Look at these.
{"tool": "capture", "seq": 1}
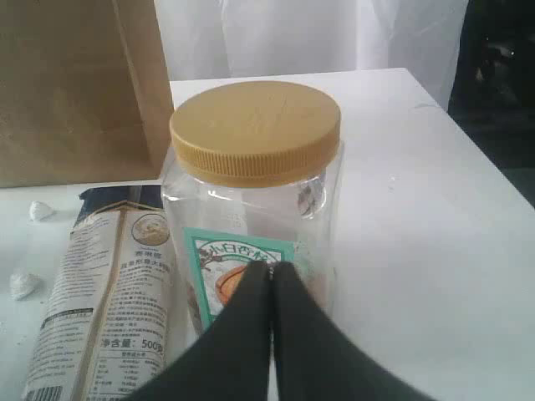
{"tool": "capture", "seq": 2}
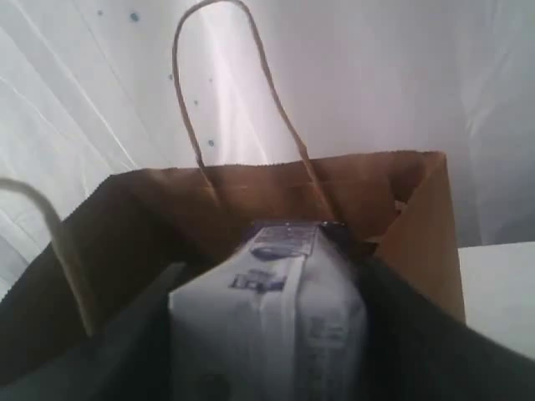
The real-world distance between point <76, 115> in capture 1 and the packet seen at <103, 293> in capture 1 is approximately 21.1 cm.
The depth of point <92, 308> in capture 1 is 27.4 cm.
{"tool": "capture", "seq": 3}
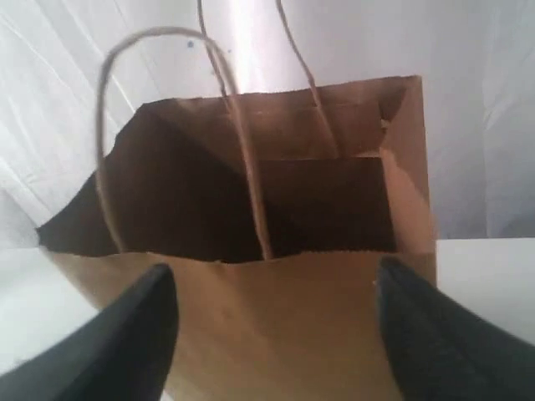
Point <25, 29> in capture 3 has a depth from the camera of 56.1 cm.
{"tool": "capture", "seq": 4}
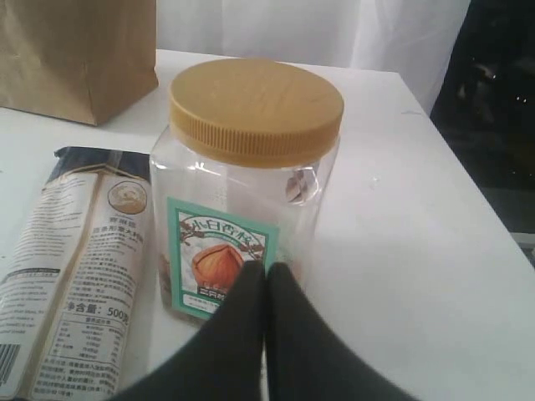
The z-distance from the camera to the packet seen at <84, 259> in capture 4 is 27.9 cm.
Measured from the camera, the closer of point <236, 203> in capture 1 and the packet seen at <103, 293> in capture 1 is point <236, 203> in capture 1.
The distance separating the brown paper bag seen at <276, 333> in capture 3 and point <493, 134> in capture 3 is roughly 39.4 cm.
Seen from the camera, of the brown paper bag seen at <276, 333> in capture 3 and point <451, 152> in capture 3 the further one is point <451, 152> in capture 3.
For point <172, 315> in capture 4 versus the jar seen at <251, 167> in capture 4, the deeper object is point <172, 315> in capture 4.
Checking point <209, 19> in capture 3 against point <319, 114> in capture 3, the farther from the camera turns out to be point <209, 19> in capture 3.
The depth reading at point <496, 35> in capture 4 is 183.5 cm.
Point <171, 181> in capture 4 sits 20.2 cm from the camera.
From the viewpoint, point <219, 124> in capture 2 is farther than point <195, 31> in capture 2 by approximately 7.7 cm.
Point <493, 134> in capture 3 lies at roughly 47.4 cm from the camera.
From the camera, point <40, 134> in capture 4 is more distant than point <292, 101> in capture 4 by 25.6 cm.
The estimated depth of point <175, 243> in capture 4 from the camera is 22.6 cm.
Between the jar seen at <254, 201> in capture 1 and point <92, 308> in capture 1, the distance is 15.5 cm.
